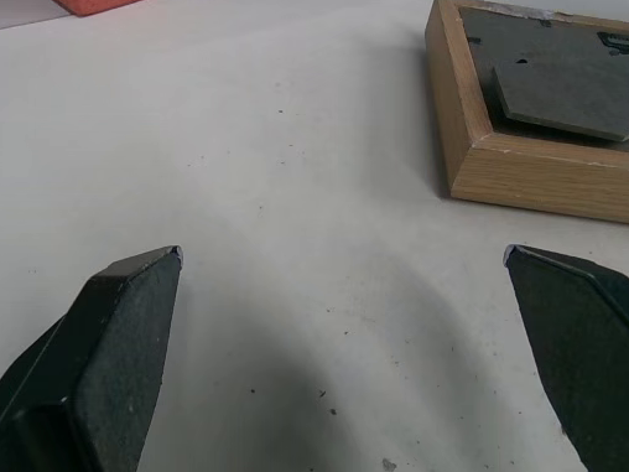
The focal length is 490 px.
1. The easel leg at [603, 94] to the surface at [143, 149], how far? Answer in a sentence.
They're about 155 millimeters apart.
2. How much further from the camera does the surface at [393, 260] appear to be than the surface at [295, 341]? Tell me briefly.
Something like 22 millimeters.
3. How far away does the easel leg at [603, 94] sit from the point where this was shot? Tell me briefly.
164 millimeters from the camera.
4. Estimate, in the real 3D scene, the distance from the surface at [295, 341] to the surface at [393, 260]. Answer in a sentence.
My estimate is 40 millimeters.
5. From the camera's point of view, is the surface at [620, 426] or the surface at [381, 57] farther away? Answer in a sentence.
The surface at [381, 57] is further.
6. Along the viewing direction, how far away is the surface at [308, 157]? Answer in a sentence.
It's about 170 millimeters away.
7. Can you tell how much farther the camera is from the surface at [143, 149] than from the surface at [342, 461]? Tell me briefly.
Looks like 59 millimeters.
